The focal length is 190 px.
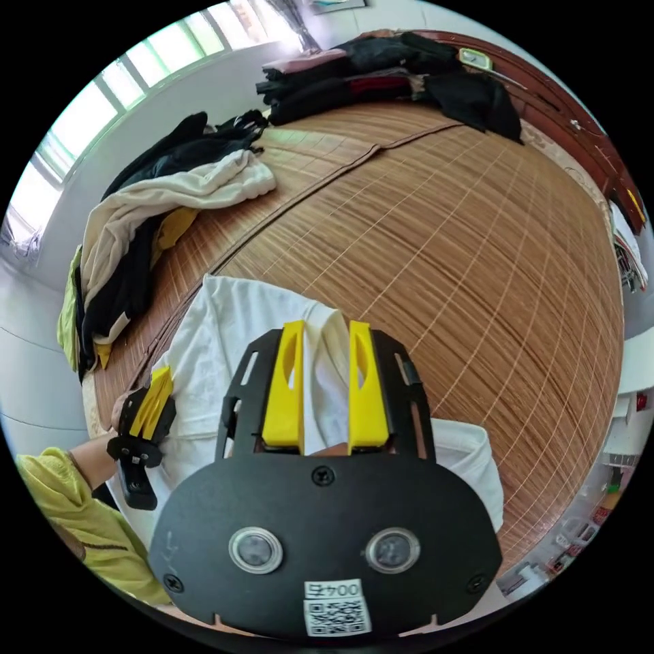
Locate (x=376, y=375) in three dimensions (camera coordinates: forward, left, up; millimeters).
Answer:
(82, -21, -19)

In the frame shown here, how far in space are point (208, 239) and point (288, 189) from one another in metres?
0.155

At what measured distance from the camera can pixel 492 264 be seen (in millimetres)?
171

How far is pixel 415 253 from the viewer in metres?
0.190

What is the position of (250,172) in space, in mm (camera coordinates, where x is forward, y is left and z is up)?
(242, 135, 274)

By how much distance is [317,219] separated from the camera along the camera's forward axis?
0.737 feet

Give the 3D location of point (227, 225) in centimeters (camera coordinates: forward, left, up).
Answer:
(25.4, 16.4, 17.2)

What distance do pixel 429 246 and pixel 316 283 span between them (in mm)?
139

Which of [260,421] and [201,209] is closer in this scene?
[260,421]

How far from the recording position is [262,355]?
0.089m

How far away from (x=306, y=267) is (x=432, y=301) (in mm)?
141

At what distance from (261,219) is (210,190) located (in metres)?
0.126

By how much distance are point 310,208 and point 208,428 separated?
31.3 cm

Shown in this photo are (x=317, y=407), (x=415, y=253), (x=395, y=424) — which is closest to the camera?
(x=395, y=424)

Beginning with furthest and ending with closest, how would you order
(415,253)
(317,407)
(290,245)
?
(290,245) > (415,253) > (317,407)

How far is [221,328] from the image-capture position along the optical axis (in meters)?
0.200

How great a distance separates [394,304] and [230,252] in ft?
0.747

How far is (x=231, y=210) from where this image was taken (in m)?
0.265

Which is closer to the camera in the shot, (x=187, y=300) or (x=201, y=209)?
(x=187, y=300)

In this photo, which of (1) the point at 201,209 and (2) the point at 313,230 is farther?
(1) the point at 201,209

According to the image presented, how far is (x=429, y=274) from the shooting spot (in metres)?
0.182

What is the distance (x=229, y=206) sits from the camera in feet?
0.885

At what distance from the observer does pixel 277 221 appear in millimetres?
236
